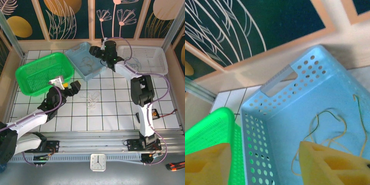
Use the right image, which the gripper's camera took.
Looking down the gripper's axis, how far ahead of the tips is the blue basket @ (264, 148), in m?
Approximately 0.160 m.
